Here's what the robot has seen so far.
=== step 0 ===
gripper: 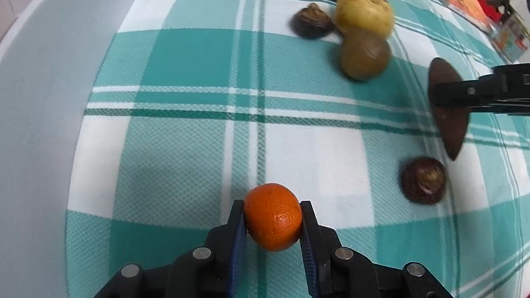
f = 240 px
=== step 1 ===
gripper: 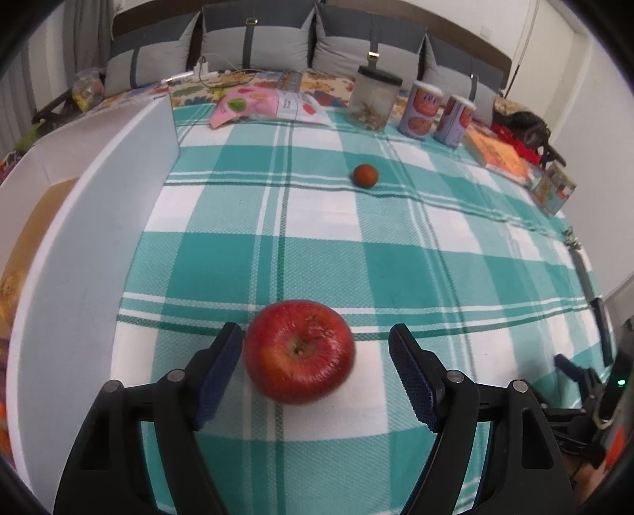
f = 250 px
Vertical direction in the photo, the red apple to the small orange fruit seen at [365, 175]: up.
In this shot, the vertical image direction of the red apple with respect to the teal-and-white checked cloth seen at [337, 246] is down.
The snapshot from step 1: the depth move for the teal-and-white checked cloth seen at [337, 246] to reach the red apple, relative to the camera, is closer
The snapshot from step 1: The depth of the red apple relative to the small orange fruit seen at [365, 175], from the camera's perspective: closer.
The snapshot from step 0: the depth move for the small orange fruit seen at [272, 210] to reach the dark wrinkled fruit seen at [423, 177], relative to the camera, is farther
